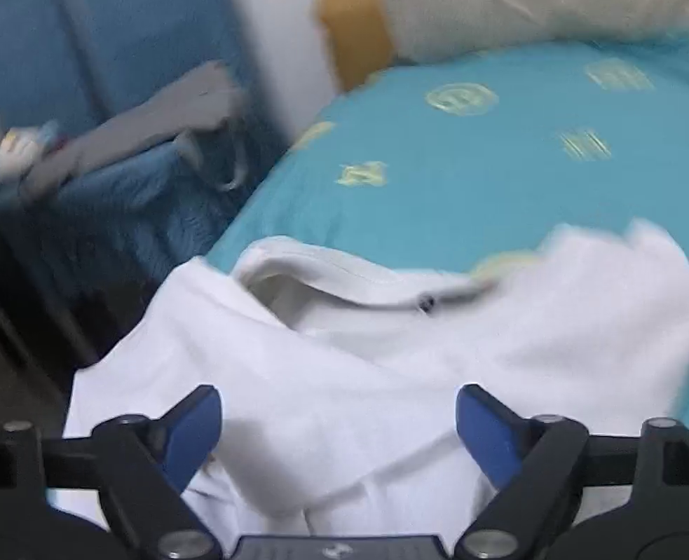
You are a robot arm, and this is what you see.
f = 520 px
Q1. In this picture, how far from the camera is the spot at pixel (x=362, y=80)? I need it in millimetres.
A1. 861 mm

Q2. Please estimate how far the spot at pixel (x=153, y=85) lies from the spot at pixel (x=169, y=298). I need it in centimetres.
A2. 97.4 cm

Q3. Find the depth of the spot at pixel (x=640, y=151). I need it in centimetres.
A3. 39.1 cm

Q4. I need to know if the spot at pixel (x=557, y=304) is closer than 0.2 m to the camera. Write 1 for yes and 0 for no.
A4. 0

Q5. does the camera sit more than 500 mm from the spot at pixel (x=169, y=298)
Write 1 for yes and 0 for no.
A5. 0

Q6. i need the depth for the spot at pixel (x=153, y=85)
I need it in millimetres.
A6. 1035 mm

